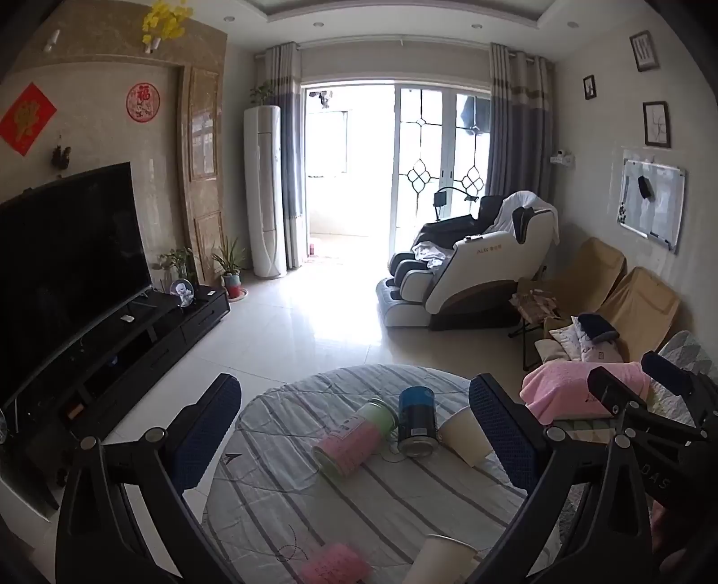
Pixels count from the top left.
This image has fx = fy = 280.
Is the spot at pixel 263,367 located more distant from the camera compared to the spot at pixel 414,445? (Y/N) Y
Is the spot at pixel 503,440 located more distant from the camera compared to the spot at pixel 588,305? (Y/N) N
Is the spot at pixel 442,365 located more distant from the camera compared to the spot at pixel 344,309? (Y/N) N
I'm wondering how far the spot at pixel 588,305 is from the spot at pixel 364,81. (Unit: feet) A rough figure will do. Tell me briefly. It's about 9 feet.
